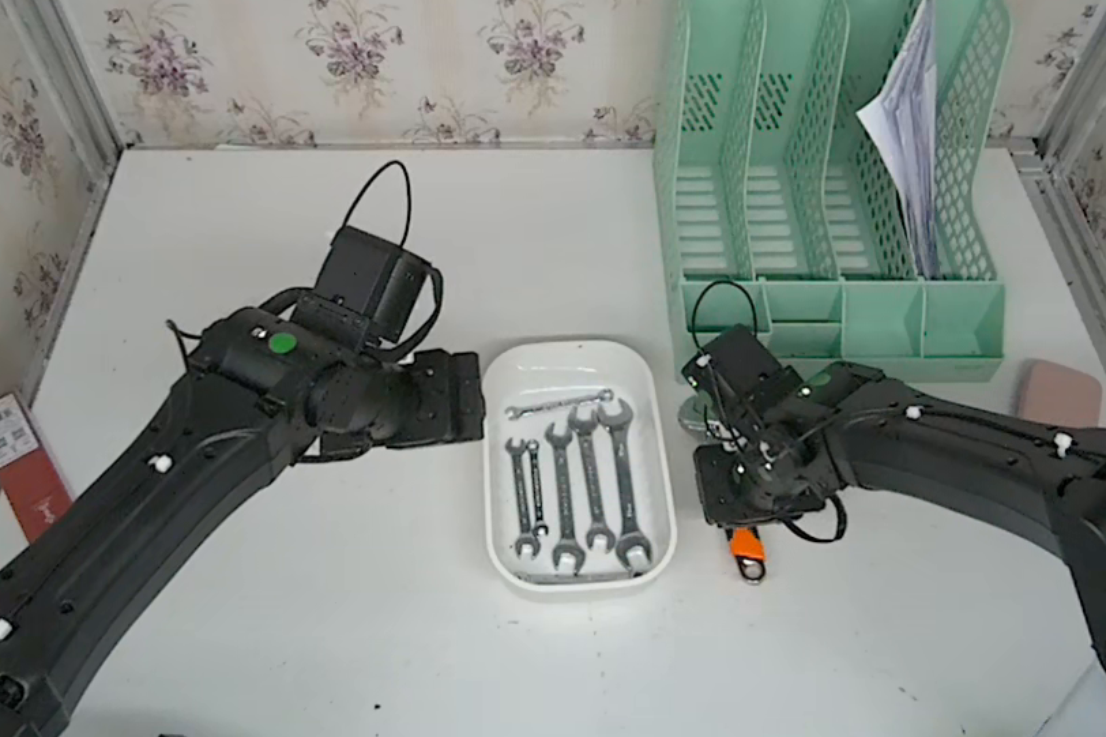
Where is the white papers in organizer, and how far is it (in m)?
(902, 106), 0.885 m
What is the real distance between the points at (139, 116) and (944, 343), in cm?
97.5
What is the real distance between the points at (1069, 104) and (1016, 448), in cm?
82.7
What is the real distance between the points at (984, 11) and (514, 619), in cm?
76.4
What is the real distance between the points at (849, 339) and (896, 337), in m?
0.064
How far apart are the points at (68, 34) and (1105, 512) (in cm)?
109.2
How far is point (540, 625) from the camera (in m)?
0.863
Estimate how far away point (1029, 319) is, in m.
1.078
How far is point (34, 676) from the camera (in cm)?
41.3
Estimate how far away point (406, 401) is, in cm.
68.8
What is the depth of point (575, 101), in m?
1.232
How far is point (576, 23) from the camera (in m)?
1.157
